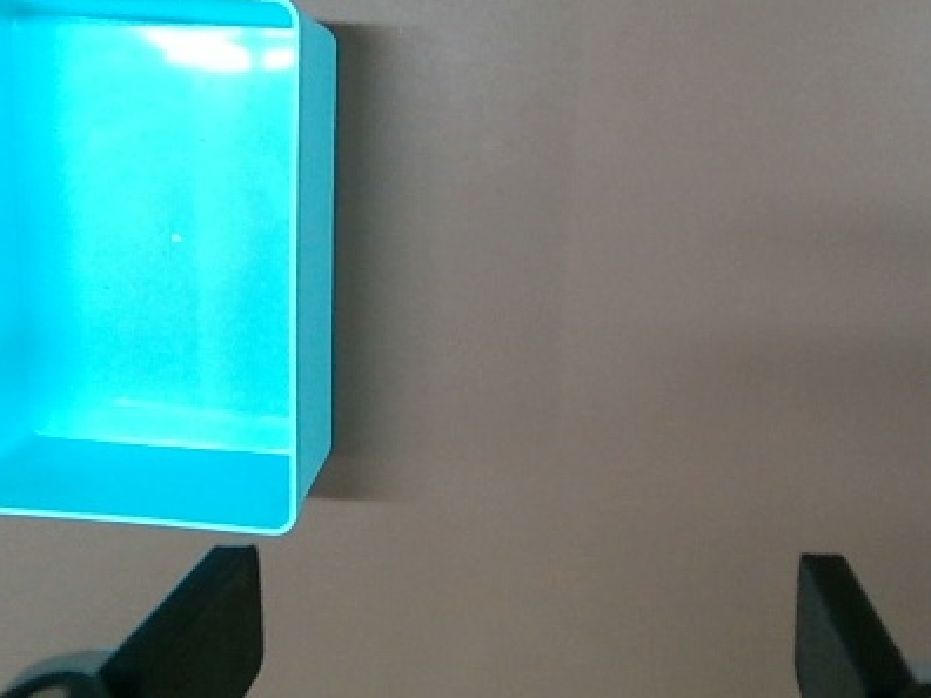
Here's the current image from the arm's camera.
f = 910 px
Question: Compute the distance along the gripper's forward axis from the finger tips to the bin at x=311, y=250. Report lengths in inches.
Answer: Roughly 16.3 inches ahead of the tips.

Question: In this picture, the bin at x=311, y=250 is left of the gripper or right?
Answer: Going by the photo, left.

